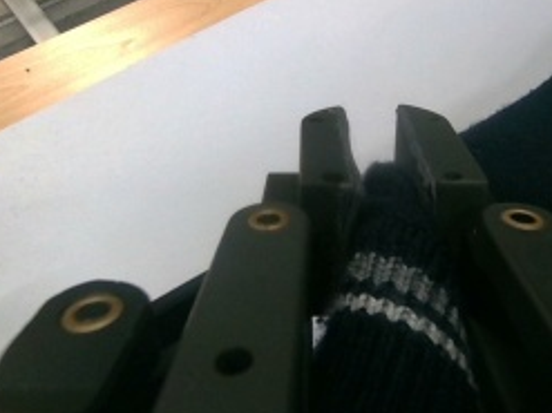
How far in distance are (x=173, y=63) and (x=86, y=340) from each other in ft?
1.016

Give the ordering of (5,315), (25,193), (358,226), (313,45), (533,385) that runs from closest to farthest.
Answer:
(533,385) → (358,226) → (5,315) → (25,193) → (313,45)

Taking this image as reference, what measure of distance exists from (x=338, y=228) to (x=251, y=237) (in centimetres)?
1.8

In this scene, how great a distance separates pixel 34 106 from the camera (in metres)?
0.361

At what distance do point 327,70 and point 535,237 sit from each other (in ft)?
0.903

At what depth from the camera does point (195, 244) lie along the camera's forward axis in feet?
0.856

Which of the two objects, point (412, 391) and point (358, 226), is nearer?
point (412, 391)

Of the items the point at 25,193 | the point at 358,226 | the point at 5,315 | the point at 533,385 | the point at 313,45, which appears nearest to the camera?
the point at 533,385

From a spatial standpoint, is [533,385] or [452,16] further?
[452,16]

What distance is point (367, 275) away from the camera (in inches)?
3.20

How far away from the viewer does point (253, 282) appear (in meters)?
0.068

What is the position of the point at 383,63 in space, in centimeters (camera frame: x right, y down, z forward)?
(7.5, -9.9, 32.8)

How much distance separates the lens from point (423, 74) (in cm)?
31.9

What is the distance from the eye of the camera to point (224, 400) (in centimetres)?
5.2

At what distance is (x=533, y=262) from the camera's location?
0.217 feet

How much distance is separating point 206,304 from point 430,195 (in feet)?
0.157

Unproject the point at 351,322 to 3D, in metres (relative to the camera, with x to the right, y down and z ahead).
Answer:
(0.012, 0.018, 0.076)

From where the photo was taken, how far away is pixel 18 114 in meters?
0.357

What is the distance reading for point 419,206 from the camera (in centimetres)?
9.2

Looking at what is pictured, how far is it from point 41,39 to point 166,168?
51.39 inches

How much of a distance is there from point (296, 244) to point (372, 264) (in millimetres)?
16

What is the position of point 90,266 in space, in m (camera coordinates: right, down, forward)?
(-0.093, 0.030, 0.259)

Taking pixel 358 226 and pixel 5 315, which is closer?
pixel 358 226
